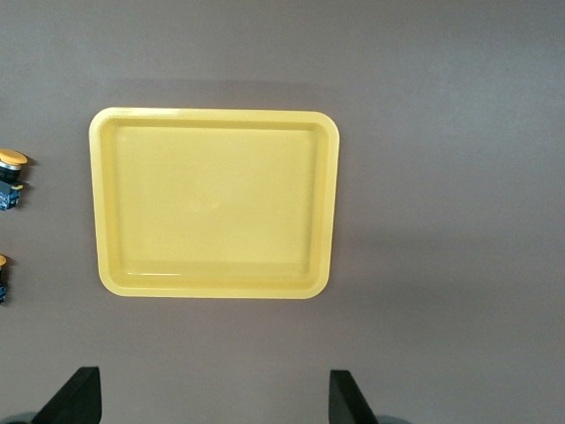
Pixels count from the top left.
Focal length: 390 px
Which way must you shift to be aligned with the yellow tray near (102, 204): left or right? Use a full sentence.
Relative to my fingers, the yellow tray is on my left.
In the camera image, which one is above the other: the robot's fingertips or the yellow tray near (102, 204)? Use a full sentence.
The yellow tray near (102, 204) appears above the robot's fingertips in the camera image.
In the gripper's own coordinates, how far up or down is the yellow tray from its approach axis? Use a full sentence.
For the arm to point straight at the yellow tray, its up/down shift in the gripper's own frame is 5.9 centimetres up.
